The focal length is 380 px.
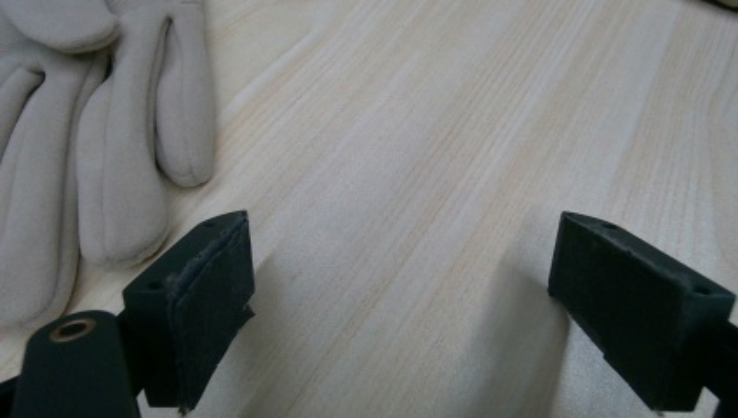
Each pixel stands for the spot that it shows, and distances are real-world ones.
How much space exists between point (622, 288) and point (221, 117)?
0.408 ft

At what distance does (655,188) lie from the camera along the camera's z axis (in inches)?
4.64

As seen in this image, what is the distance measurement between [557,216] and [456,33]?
86 mm

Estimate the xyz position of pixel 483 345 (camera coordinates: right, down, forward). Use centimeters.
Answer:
(2.9, 3.5, 9.5)

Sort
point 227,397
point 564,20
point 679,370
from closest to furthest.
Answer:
point 679,370 → point 227,397 → point 564,20

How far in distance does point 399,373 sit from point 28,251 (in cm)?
9.7

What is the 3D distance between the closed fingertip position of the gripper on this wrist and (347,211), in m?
0.02

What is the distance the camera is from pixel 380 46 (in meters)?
0.15

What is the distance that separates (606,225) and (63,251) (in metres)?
0.13

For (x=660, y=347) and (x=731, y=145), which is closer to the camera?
(x=660, y=347)

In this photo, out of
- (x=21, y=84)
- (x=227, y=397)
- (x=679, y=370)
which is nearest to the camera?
(x=679, y=370)

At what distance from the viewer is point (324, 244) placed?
108mm

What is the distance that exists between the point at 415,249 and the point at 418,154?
0.111ft

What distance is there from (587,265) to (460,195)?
0.04m

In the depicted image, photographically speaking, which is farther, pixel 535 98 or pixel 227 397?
pixel 535 98

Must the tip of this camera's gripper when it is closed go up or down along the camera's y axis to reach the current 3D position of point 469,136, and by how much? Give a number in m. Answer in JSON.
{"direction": "up", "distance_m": 0.031}

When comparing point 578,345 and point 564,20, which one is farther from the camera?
point 564,20

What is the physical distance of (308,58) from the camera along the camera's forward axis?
14.5 cm

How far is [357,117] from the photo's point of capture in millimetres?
131

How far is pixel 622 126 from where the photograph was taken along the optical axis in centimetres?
13.0

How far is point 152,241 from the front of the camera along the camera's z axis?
0.325 ft

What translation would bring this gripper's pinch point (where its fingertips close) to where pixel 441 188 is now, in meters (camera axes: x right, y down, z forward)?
(0.012, -0.013, 0.005)

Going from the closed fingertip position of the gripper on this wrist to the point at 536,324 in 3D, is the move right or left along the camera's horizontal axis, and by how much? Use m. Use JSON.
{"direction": "right", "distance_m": 0.034}

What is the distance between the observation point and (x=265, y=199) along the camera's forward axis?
0.378ft

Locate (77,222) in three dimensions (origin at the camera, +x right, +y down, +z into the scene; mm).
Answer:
(-80, 4, 103)

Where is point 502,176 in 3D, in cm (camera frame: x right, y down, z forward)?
(4.3, -1.0, 12.0)

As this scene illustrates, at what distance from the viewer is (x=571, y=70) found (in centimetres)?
14.3
